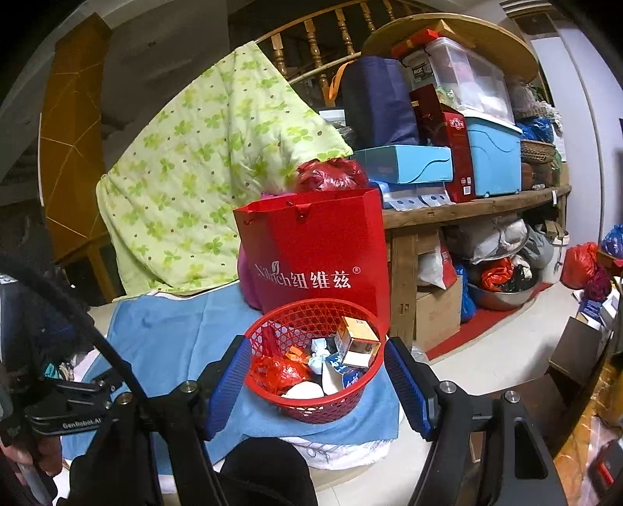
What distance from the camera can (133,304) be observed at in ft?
2.71

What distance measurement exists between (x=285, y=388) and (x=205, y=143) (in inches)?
49.76

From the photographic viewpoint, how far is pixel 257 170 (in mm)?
893

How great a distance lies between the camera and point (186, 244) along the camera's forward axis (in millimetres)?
1137

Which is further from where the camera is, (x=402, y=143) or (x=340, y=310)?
(x=402, y=143)

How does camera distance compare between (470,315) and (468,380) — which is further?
(470,315)

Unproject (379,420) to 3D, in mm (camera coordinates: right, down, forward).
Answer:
(120, 274, 378)

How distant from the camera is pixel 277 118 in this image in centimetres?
82.4

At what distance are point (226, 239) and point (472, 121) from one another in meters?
1.22

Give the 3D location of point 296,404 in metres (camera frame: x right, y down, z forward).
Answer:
(-0.024, 0.159, 0.264)

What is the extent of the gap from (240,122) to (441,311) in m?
1.22

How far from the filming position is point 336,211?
38.5 centimetres

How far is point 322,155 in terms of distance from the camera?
0.70 metres

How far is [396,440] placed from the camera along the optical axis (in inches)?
23.31

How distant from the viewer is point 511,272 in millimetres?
887

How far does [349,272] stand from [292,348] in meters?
0.17

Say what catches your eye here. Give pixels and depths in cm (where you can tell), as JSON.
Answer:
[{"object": "cluttered wooden shelf", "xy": [467, 206], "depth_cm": 64.7}, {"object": "small orange-and-white carton", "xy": [356, 339], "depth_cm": 33.0}, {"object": "crumpled red plastic bag", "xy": [278, 374], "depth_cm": 34.2}, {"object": "red mesh basket", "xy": [317, 393]}]
